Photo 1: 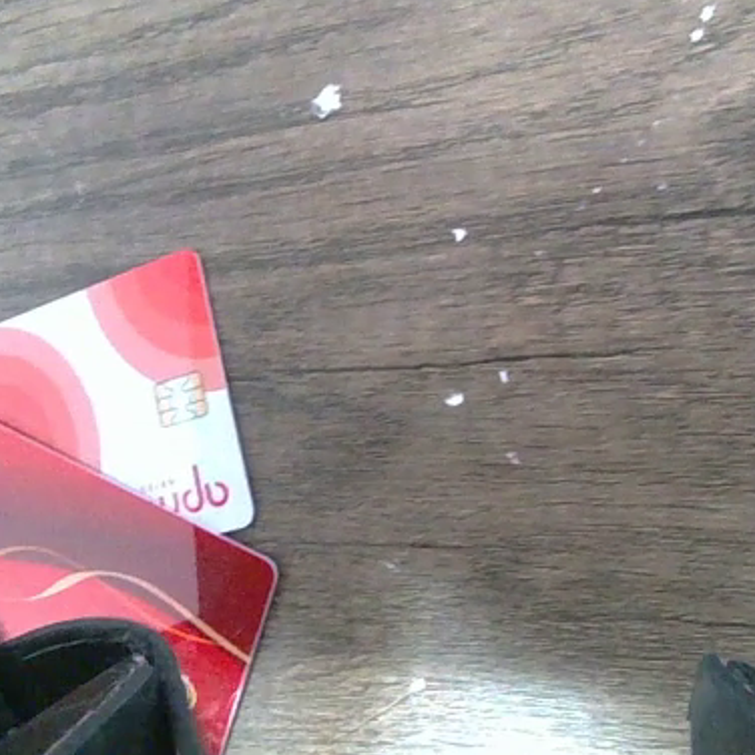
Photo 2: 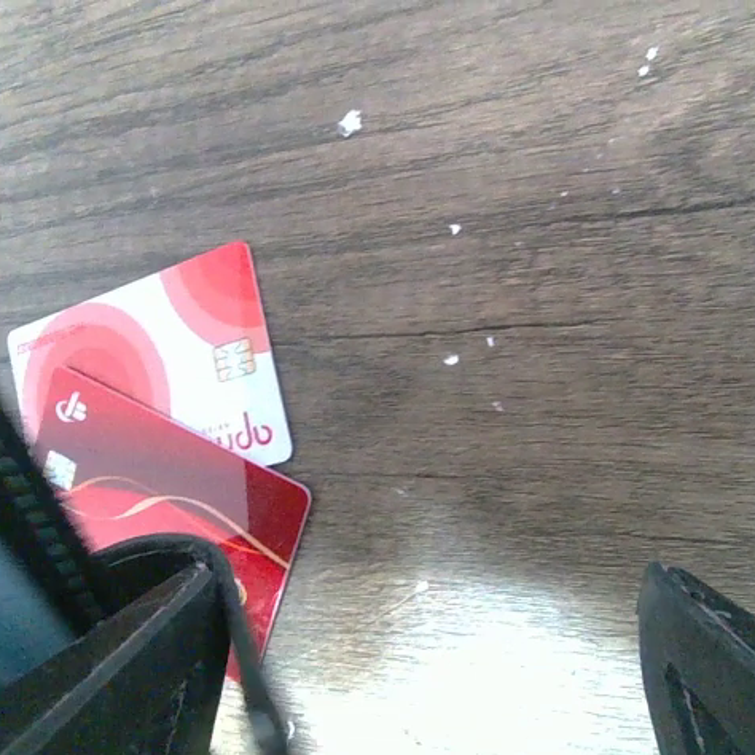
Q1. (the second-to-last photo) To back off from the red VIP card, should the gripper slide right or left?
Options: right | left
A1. right

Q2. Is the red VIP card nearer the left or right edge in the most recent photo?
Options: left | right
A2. left

